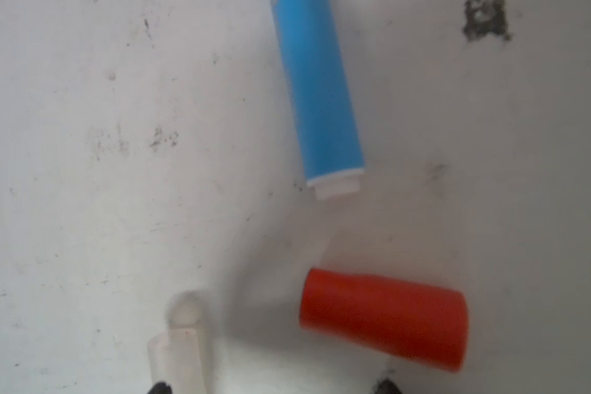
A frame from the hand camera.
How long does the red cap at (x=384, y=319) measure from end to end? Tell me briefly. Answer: That's around 4.1 centimetres.
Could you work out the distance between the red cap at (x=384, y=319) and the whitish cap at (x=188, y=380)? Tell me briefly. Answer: 6.7 centimetres
